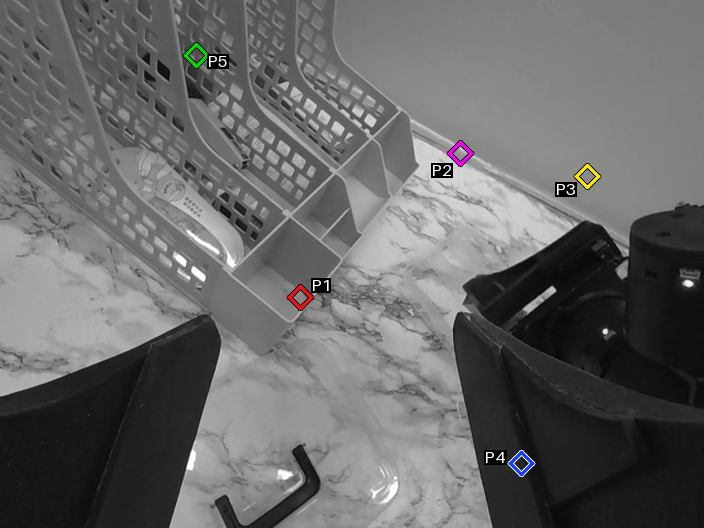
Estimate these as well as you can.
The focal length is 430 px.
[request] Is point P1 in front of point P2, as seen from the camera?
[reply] Yes.
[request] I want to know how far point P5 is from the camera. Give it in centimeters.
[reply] 43.3
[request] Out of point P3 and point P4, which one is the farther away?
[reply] point P3
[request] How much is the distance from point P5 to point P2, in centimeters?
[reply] 42.8
